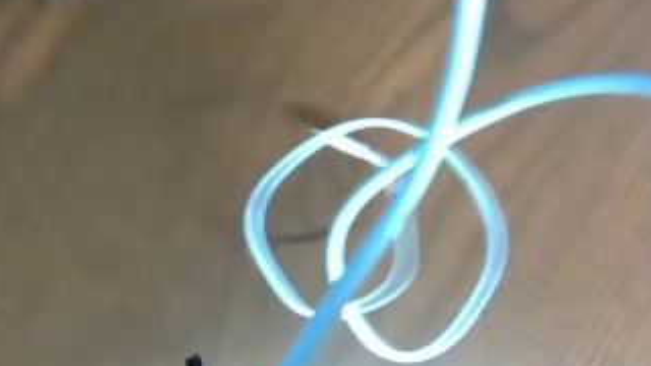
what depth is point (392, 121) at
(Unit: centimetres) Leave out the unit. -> 39.0
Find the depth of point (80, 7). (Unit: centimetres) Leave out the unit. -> 35.7
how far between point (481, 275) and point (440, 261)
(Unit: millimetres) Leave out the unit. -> 25
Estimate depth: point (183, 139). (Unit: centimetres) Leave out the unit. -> 36.1
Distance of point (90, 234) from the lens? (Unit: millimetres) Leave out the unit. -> 343
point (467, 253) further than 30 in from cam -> no
